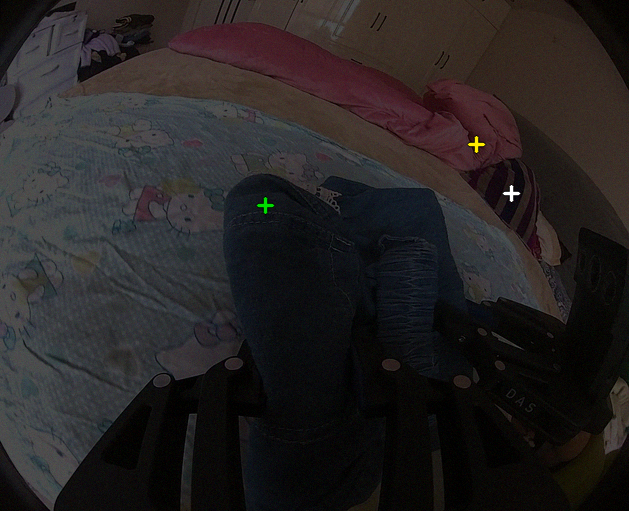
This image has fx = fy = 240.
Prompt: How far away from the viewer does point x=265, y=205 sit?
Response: About 11.8cm

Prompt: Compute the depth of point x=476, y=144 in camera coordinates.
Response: About 79.2cm

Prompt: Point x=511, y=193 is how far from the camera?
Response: About 71.7cm

